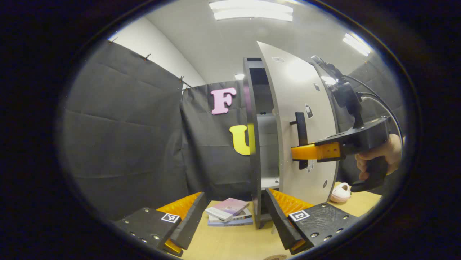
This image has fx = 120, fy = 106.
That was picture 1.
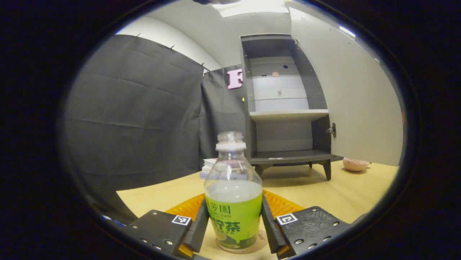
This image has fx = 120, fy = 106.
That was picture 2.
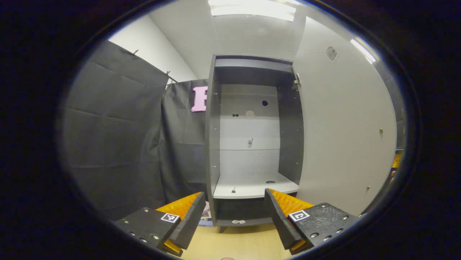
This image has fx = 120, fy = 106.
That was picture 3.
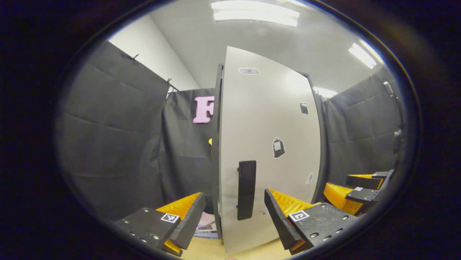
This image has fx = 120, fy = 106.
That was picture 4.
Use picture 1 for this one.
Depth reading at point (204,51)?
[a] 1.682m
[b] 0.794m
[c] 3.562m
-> [a] 1.682m
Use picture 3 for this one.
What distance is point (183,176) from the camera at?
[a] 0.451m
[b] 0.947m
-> [b] 0.947m
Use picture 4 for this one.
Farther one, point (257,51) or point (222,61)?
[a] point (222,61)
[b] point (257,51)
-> [a] point (222,61)
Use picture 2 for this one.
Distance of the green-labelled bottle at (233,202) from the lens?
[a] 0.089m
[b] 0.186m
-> [a] 0.089m
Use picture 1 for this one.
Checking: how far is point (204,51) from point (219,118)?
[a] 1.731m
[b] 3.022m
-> [a] 1.731m
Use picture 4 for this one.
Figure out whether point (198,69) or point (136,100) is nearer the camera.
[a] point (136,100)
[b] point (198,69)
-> [a] point (136,100)
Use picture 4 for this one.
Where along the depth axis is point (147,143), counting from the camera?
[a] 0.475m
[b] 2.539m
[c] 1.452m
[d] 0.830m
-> [d] 0.830m
